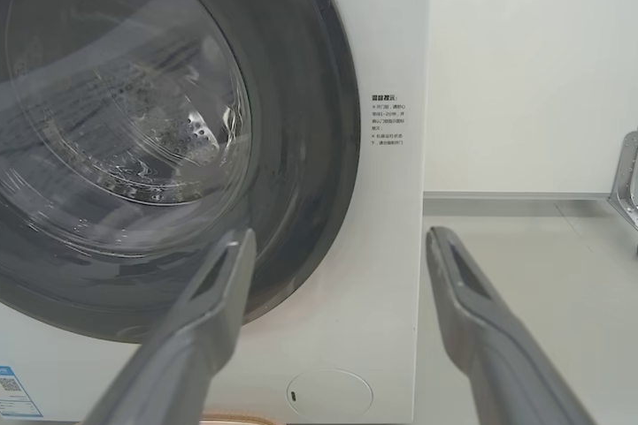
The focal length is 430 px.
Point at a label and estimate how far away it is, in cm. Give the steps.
Pixel: (388, 109)
Opposite edges: (388, 94), (388, 145)
Size in pixels = 145 − 94 = 51 px
Real size ≈ 4.3 cm
Distance = focal length × real size ÷ size in pixels = 430 × 4.3 ÷ 51 = 36.3 cm
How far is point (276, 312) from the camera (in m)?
0.488
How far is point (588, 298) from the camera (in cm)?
84.1
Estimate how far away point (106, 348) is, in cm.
52.2
